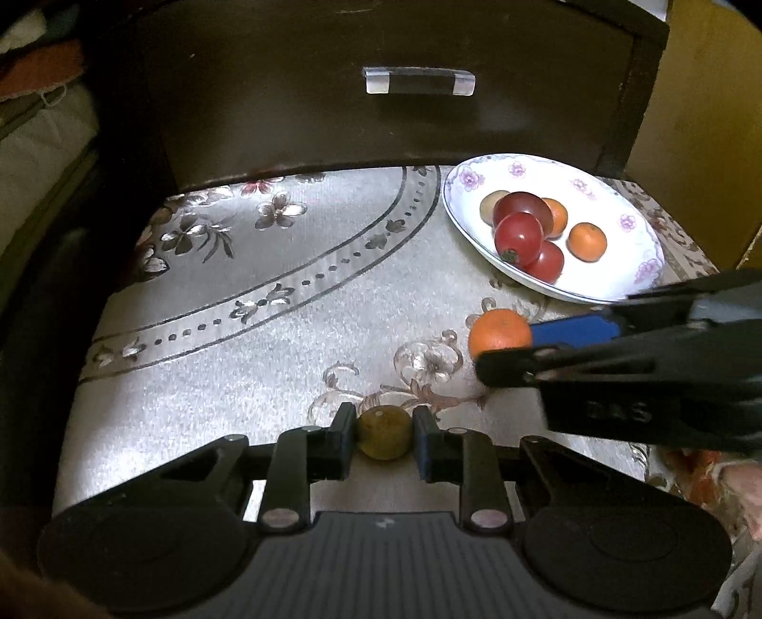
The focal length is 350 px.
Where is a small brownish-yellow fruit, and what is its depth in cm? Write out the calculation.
Location: (384, 433)
Edge pixels: (384, 405), (384, 461)
Size in pixels = 461 − 405 = 56 px
Real size ≈ 2.3 cm
Distance from the camera = focal length × real size / size in pixels = 350 × 2.3 / 56 = 14.4 cm
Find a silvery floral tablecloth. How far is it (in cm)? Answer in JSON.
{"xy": [247, 304], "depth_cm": 20.9}
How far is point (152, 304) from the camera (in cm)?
20.6
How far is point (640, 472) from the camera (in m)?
0.145
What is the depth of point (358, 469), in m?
0.152
